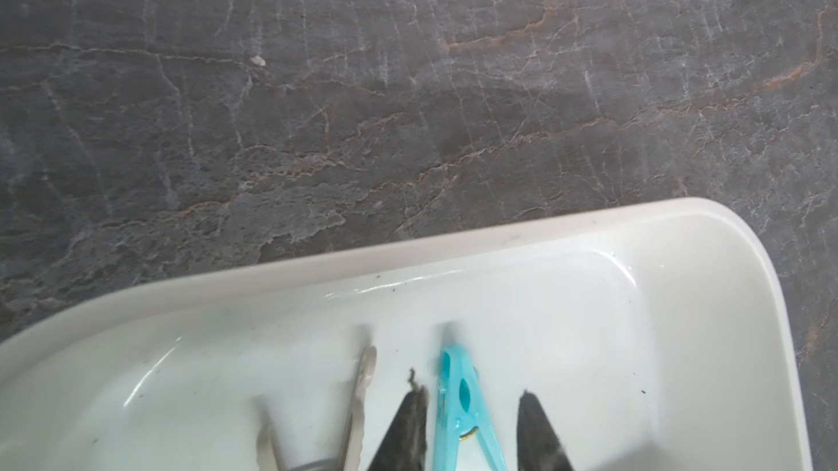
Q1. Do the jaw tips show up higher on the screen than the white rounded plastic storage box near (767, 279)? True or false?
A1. False.

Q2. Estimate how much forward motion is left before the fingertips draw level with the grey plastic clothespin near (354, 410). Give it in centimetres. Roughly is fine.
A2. About 3 cm.

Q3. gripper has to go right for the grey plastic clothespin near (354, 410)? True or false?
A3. False

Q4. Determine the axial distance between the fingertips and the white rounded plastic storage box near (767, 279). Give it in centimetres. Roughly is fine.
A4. 5 cm along the approach axis.

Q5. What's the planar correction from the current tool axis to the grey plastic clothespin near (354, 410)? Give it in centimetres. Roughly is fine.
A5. Go 4 cm left and 4 cm down.

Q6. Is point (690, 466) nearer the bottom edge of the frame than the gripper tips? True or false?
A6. True.

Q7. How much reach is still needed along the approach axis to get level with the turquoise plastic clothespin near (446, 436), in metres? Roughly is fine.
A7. 0.03 m.

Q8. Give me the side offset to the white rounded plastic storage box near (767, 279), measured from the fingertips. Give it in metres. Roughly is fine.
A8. It comes to 0.11 m right.

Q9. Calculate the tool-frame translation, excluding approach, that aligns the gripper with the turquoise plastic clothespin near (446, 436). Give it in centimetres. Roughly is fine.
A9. Go 1 cm left and 5 cm down.

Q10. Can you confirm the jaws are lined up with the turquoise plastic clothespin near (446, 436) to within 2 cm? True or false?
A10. False

